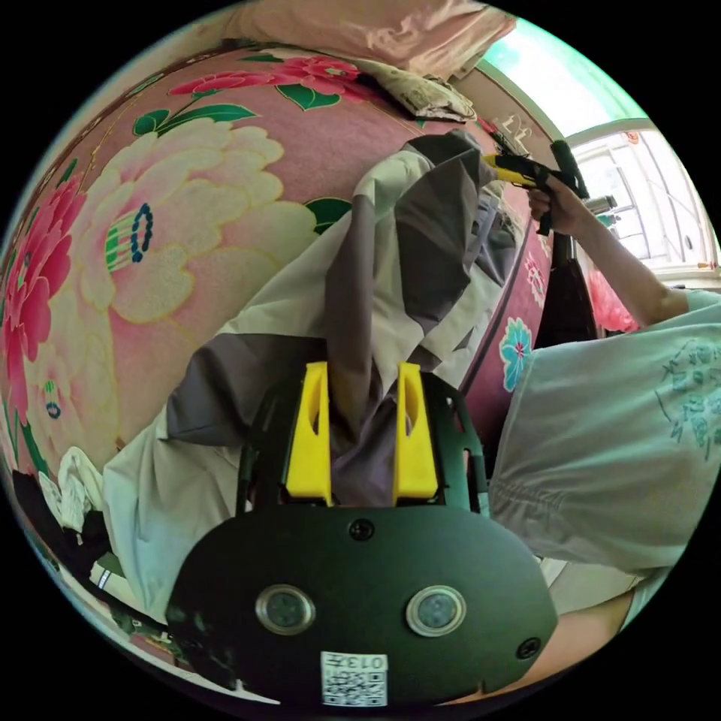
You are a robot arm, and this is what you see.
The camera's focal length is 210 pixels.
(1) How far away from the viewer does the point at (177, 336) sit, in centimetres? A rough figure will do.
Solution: I'd say 21 cm.
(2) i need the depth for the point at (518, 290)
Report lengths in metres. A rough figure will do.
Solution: I'd say 0.47 m.
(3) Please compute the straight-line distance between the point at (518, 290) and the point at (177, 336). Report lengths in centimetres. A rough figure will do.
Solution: The distance is about 74 cm.
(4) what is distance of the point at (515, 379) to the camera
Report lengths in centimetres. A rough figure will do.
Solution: 46 cm or so.
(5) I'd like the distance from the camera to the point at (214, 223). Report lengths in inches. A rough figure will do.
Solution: Its depth is about 8 in.
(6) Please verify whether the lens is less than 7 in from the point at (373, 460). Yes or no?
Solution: no
